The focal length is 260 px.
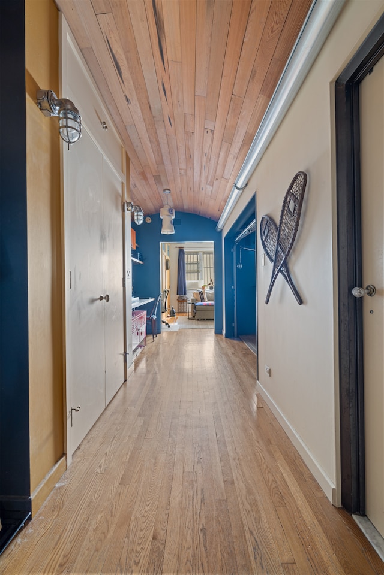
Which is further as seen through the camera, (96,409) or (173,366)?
(173,366)

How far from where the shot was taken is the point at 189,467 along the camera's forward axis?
58.7 inches

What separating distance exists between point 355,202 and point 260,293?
149 cm

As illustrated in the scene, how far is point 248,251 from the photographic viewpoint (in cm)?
533

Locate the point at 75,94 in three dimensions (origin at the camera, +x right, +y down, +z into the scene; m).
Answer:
(-0.78, -1.29, 1.72)

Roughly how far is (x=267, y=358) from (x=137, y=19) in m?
2.63

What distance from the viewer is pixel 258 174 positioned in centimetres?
257

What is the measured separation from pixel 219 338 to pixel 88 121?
4.32 meters

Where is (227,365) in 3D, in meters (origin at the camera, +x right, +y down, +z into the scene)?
(0.47, 1.04, 3.43)

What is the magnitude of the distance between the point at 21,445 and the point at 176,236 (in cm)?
525

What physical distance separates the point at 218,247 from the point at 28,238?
5.07 m

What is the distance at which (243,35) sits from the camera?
159 cm

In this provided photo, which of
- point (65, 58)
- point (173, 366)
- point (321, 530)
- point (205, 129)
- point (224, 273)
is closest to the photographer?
point (321, 530)

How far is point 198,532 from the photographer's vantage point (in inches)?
42.8

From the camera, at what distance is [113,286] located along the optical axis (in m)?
2.55

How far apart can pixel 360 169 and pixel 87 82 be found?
1988 millimetres

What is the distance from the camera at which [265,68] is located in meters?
1.75

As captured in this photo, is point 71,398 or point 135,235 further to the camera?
point 135,235

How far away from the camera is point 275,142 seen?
204 centimetres

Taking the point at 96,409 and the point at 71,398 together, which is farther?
the point at 96,409

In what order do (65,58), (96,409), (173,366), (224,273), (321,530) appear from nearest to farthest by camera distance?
1. (321,530)
2. (65,58)
3. (96,409)
4. (173,366)
5. (224,273)

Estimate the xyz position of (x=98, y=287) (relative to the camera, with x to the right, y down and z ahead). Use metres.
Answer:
(-0.76, 0.00, 2.11)

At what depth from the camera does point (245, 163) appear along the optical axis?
2607 millimetres
